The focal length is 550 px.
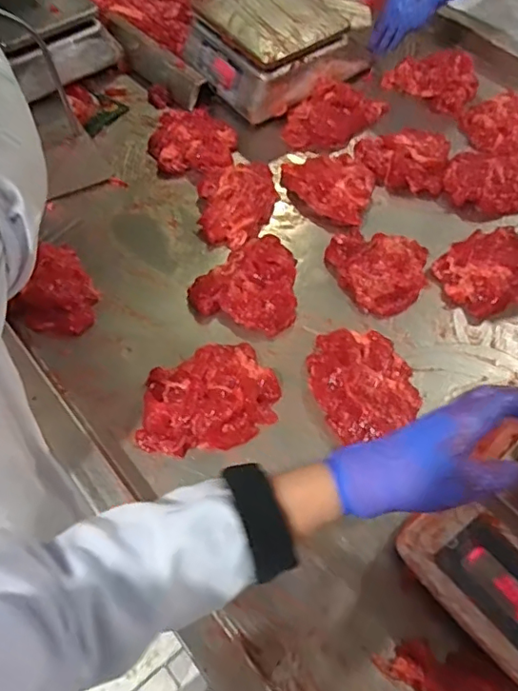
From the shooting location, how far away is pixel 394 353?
696 millimetres

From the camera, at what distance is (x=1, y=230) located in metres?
0.420

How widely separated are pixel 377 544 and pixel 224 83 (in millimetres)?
759

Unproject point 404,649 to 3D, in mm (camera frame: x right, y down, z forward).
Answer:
(141, 295, 529)

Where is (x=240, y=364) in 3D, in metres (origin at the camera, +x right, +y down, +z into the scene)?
(-0.022, 0.022, 0.657)

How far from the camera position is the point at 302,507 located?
14.21 inches

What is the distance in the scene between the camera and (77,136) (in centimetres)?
89.2

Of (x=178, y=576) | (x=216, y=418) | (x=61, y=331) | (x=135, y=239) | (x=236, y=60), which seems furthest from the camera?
(x=236, y=60)

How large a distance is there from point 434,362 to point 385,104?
0.492 meters

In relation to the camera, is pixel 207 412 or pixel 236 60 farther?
pixel 236 60

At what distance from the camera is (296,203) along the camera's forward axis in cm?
84.1

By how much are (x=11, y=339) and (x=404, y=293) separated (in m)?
0.489

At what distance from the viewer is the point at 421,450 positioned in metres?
0.355

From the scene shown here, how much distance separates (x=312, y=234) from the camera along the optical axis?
82.8 cm

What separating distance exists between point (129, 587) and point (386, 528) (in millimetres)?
350

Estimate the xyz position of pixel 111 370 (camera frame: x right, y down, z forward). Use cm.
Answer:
(-18.6, 3.2, 68.9)

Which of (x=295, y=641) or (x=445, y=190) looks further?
(x=445, y=190)

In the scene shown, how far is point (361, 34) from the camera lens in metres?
1.064

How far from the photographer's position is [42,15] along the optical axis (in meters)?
0.942

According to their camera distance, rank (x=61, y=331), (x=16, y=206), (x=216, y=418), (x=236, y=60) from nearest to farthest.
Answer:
(x=16, y=206) → (x=216, y=418) → (x=61, y=331) → (x=236, y=60)

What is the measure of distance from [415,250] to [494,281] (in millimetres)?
113

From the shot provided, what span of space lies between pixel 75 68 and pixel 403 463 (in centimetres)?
90.3

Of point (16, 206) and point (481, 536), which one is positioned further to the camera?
point (481, 536)
